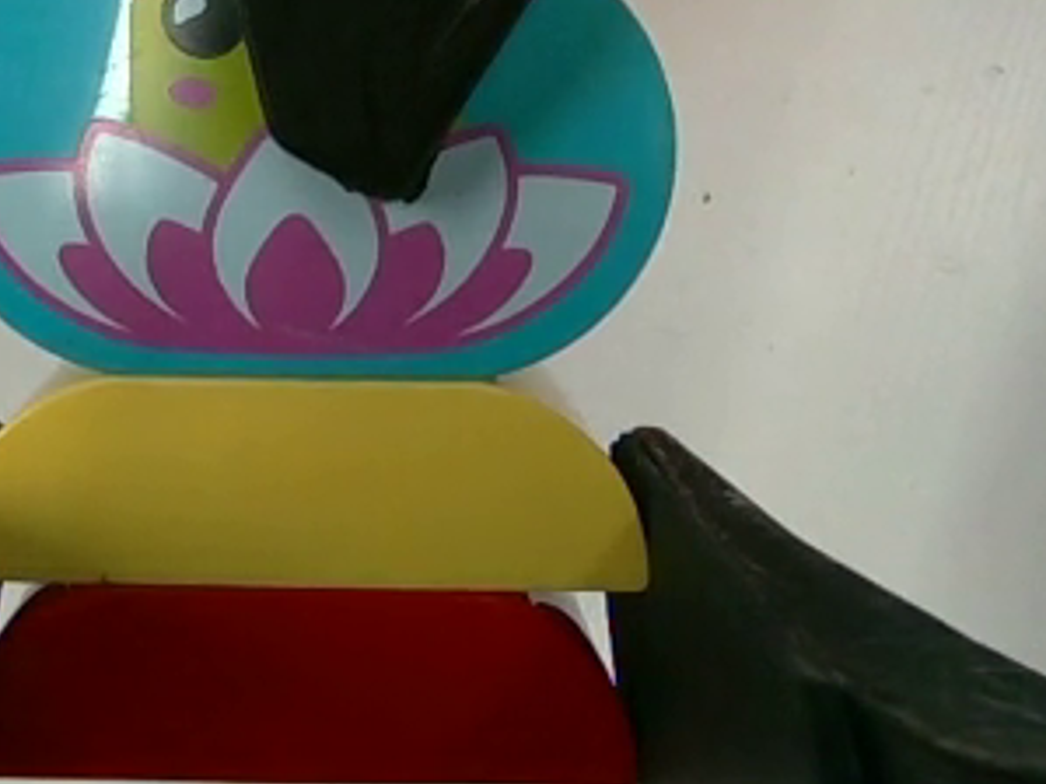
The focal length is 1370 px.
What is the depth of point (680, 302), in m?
0.360
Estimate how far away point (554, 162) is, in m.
0.112
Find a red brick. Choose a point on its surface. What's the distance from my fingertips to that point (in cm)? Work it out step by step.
Where the fingertips would meet: pixel (291, 461), depth ≈ 14.9 cm
Red brick: pixel (292, 691), depth ≈ 12.0 cm
Forward = object depth − fingertip depth = 12.0 − 14.9 = -2.9 cm
Right of the fingertips ≈ 0.1 cm
Down from the fingertips ≈ 1.7 cm
Straight-line distance = √(forward² + right² + down²) = √((-2.9)² + 0.1² + 1.7²) = 3.4 cm
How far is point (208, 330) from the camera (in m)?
0.117
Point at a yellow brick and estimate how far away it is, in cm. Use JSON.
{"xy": [292, 491], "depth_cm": 11.7}
